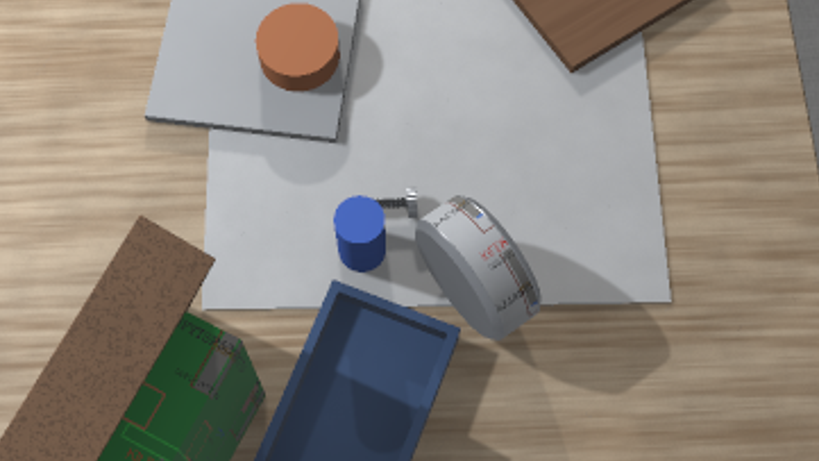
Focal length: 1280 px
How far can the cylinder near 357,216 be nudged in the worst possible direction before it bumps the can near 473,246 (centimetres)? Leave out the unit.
1.9
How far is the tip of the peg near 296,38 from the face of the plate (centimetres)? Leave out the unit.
2.3
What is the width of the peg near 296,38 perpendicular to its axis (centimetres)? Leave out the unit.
5.4
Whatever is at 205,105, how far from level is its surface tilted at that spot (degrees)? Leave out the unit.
0
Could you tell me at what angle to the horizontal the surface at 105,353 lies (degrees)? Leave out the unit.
16
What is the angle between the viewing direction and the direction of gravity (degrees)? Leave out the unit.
20
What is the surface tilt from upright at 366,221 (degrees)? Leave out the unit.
90
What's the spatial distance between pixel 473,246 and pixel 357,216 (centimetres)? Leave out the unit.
8.0
